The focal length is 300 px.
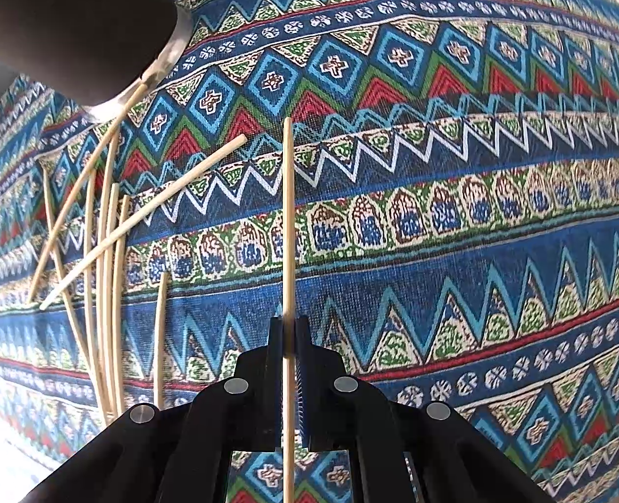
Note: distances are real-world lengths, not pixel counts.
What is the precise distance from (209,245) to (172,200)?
0.04 meters

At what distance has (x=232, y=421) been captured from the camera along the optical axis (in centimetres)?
6.7

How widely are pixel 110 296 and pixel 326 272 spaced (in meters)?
0.13

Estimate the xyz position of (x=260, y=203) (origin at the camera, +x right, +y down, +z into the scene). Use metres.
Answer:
(-0.023, -0.023, 0.142)

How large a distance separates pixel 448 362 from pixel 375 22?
18.9 cm

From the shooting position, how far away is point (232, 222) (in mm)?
145

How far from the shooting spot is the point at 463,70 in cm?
12.9

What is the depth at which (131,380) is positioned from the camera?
0.15 m

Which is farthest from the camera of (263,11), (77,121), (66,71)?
(77,121)

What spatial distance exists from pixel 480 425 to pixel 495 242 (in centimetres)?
9.0

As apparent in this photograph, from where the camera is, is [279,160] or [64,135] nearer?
[279,160]

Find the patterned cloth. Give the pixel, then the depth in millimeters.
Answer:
(455, 229), 126 millimeters

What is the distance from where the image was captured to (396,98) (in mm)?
136

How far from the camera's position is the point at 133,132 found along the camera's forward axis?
165mm

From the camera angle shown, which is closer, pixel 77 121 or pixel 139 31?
pixel 139 31

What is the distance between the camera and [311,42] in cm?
14.6

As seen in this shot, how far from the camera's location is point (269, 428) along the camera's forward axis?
6.6 cm

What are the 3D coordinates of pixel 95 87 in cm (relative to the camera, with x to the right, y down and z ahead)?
(-14.0, -11.1, 14.2)
